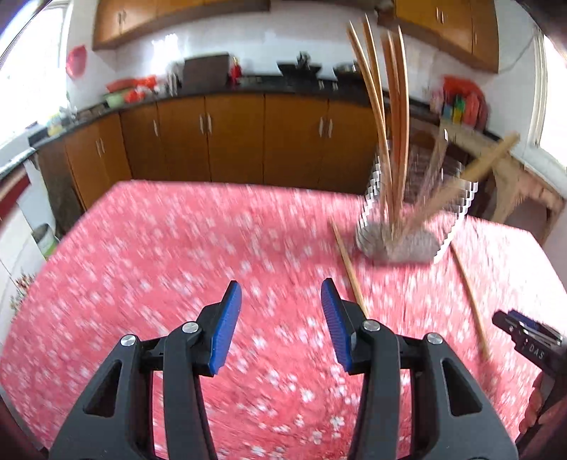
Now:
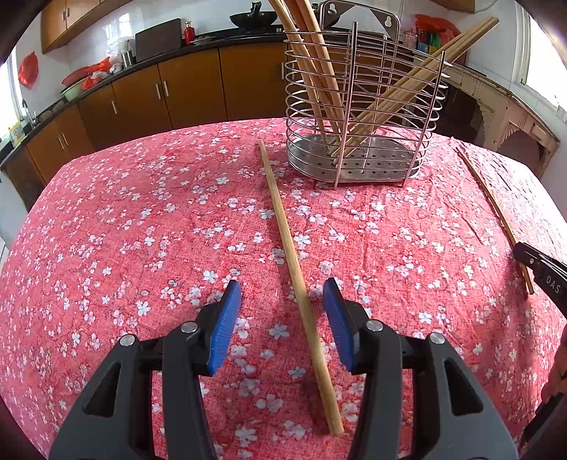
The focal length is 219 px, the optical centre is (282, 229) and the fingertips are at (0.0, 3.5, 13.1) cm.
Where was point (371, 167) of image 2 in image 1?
[410, 251]
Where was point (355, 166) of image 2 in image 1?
[402, 250]
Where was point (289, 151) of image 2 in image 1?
[357, 234]
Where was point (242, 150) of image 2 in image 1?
[318, 225]
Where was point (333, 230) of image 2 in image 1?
[386, 296]
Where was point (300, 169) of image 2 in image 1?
[366, 250]
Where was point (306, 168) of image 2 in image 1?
[370, 248]
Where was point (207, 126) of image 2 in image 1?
[280, 192]
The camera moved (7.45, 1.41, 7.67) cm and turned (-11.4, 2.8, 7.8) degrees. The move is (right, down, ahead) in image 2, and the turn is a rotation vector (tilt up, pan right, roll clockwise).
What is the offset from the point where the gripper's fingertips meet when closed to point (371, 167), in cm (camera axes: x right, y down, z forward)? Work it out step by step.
Same point in image 1: (410, 251)
Lens distortion: too large to triangulate
Estimated depth ≈ 19.5 cm
Right of the camera ≈ 8.6 cm
Down from the camera ≈ -6.0 cm
From the fingertips = (right, down, depth) − fingertips = (8.6, -6.0, 19.5) − (0.0, 3.5, 13.1) = (8.6, -9.5, 6.4) cm
Between the fingers? no
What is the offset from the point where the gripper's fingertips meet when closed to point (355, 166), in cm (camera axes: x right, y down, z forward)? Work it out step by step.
Same point in image 1: (402, 250)
Lens distortion: too large to triangulate
Estimated depth ≈ 19.5 cm
Right of the camera ≈ 7.0 cm
Down from the camera ≈ -6.1 cm
From the fingertips = (right, down, depth) − fingertips = (7.0, -6.1, 19.5) − (0.0, 3.5, 13.1) = (7.0, -9.6, 6.4) cm
Between the fingers? no
